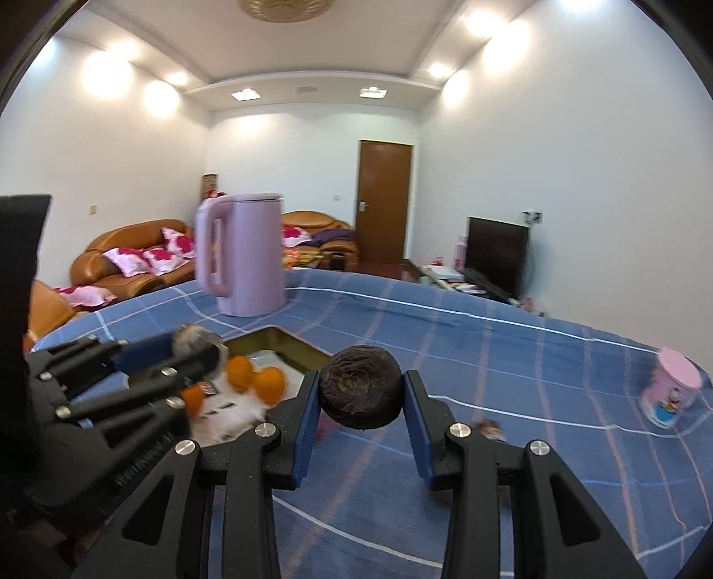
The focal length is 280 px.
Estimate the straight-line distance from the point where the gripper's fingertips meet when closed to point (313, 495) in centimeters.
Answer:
11.4

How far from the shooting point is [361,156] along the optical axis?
3.887 metres

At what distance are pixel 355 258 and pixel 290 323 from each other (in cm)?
301.2

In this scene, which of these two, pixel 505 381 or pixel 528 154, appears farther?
pixel 528 154

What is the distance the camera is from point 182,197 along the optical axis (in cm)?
318.8

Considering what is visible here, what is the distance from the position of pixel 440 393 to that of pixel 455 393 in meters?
0.019

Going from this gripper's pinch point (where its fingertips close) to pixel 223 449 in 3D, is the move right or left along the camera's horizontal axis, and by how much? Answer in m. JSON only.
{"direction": "left", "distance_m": 0.042}

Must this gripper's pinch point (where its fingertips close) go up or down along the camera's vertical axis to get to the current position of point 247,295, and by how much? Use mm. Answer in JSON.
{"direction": "up", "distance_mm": 56}

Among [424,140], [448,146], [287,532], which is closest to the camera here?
[287,532]

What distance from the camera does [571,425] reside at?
222mm

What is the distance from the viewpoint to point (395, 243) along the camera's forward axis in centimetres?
442.7

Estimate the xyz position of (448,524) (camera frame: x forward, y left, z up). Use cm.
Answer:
(14.1, -6.3, -15.5)

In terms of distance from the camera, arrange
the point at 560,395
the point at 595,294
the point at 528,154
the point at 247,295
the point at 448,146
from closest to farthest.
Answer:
the point at 560,395, the point at 247,295, the point at 595,294, the point at 528,154, the point at 448,146

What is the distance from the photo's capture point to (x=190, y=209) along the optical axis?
136.57 inches

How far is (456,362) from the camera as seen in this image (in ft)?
1.169

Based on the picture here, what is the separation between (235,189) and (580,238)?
4.526 meters

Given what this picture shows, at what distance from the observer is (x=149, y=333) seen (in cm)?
34.8

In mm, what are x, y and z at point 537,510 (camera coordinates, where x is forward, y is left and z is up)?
(40, -41, -47)

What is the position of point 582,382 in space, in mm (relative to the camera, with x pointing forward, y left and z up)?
(295, -331, -113)

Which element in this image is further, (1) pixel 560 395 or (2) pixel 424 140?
(2) pixel 424 140

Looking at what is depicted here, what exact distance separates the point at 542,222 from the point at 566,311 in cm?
55.6

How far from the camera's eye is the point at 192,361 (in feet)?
0.429

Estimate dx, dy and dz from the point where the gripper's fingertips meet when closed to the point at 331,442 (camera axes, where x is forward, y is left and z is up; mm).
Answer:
(91, 25, -83)

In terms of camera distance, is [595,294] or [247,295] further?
[595,294]

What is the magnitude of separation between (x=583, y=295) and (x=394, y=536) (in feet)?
4.680

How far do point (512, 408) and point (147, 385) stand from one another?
330 millimetres

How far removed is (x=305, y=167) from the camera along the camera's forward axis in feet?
12.678
